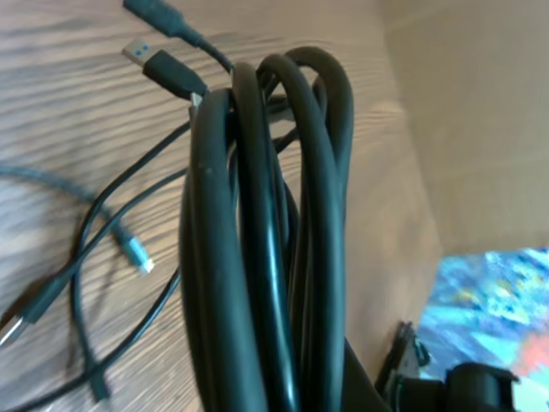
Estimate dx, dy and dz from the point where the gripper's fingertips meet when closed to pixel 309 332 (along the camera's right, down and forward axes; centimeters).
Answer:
(-0.2, -1.0, -2.6)

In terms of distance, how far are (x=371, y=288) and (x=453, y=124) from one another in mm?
516

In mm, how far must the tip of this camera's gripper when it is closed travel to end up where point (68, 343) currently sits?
189

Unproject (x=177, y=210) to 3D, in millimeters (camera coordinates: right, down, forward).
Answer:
(-76, 3, 305)

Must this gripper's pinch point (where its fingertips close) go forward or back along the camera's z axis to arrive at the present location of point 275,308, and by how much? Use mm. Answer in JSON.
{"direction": "back", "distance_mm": 26}

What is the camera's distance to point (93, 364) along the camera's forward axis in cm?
23.4

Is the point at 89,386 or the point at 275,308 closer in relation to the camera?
the point at 275,308

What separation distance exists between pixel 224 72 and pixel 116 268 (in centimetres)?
22.1

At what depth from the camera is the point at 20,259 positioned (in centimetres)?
21.6

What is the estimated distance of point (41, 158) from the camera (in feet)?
0.768

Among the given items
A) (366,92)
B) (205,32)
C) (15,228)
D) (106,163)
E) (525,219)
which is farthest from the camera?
(525,219)

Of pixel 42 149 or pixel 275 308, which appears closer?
pixel 275 308

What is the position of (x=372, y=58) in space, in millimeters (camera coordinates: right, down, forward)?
(207, -310, 767)

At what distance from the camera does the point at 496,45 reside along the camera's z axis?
0.755 metres

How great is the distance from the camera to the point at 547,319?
0.877 metres

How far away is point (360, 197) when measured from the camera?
1.942 ft

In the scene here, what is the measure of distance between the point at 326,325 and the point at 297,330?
0.033 ft

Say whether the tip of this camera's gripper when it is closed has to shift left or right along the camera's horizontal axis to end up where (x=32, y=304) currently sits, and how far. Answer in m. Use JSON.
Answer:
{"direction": "left", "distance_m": 0.139}

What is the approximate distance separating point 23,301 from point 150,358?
0.292 feet

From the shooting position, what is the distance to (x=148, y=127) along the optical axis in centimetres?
29.6

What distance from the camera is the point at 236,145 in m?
0.080

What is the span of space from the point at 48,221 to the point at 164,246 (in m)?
0.080

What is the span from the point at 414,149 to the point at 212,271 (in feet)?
3.052

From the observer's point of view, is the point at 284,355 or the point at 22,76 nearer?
the point at 284,355

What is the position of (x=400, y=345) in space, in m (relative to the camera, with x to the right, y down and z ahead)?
(0.206, 0.226, 0.585)

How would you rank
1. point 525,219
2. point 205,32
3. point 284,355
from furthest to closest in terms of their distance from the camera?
1. point 525,219
2. point 205,32
3. point 284,355

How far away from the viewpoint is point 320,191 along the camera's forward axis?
70 millimetres
